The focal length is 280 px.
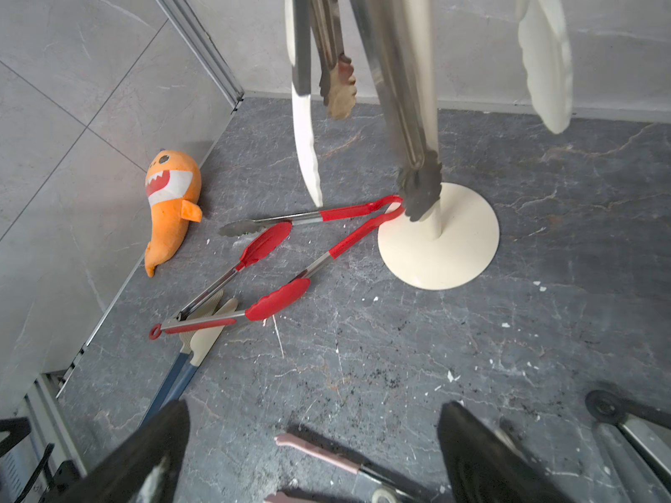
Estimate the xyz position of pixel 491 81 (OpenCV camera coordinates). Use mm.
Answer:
(207, -213, 392)

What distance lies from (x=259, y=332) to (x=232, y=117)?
48.6 centimetres

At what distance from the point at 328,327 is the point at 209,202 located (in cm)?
35.6

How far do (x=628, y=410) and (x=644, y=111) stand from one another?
30.7 cm

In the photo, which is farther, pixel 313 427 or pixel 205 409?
pixel 205 409

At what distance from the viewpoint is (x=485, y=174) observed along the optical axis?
1.237 feet

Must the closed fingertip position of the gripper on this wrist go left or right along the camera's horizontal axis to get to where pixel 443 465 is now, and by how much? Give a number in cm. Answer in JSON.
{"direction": "right", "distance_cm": 10.8}

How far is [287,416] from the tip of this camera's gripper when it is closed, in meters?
0.288

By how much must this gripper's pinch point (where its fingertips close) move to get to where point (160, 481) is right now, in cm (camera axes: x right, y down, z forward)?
(-4.4, 1.0, -1.8)

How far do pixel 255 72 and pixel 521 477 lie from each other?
0.706 meters

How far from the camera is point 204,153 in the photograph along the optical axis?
0.677m

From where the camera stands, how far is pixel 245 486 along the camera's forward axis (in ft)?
1.072

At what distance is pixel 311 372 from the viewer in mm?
352

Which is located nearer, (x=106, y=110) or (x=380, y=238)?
(x=380, y=238)

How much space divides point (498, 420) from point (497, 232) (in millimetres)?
184

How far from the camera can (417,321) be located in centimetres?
33.5

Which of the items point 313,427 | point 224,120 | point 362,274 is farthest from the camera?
point 224,120

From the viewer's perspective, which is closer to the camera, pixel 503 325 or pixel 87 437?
pixel 503 325

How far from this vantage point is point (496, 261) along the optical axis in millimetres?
332

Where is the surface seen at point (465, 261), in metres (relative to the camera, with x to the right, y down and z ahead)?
(0.149, 0.011, 0.338)

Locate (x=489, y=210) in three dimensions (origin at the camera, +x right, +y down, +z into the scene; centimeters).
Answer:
(18.4, -4.6, 35.2)

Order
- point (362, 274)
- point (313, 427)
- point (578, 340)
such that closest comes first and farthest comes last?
point (578, 340) → point (313, 427) → point (362, 274)

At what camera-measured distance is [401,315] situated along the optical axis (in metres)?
0.343

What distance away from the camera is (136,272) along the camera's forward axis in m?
0.546

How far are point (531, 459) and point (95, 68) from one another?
792 mm

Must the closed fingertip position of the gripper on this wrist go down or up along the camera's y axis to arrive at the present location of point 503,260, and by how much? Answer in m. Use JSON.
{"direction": "up", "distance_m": 0.041}

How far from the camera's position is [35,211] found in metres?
0.461
